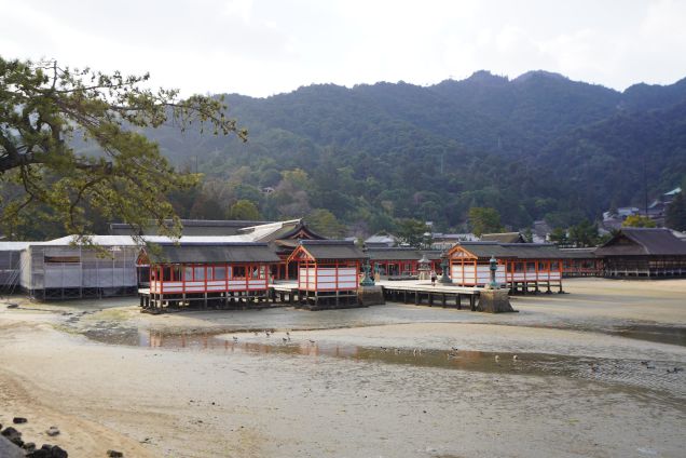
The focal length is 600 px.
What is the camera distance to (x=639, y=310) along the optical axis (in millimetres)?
30469

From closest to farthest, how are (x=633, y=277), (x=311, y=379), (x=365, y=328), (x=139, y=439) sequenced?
(x=139, y=439) → (x=311, y=379) → (x=365, y=328) → (x=633, y=277)

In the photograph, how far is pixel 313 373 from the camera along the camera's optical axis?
15.6 m

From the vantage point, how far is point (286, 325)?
26.1 meters

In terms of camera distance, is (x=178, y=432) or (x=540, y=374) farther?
(x=540, y=374)

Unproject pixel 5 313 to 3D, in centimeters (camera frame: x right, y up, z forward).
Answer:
(-1675, -421, 2969)

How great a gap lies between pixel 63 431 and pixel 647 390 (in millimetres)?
12116

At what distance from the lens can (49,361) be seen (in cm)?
1659

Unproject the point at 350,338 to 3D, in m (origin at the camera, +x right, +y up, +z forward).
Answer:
(0.26, -4.03, 22.02)

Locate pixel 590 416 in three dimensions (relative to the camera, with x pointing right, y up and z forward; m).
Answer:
(4.79, -3.62, 11.56)

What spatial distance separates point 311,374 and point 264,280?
1876 centimetres

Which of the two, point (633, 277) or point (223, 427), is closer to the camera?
point (223, 427)

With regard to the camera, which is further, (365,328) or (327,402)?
(365,328)

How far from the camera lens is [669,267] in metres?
59.7

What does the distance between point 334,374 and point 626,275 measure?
53.2 metres

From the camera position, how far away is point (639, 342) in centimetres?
2050

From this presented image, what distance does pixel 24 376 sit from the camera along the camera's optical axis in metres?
14.5

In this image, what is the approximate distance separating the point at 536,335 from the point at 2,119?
19191 mm

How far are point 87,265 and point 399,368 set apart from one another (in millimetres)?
29079

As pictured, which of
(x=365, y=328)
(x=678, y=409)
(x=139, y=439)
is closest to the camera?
(x=139, y=439)

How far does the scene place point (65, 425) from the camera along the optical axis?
400 inches

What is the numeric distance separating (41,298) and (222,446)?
32626mm

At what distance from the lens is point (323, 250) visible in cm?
3341
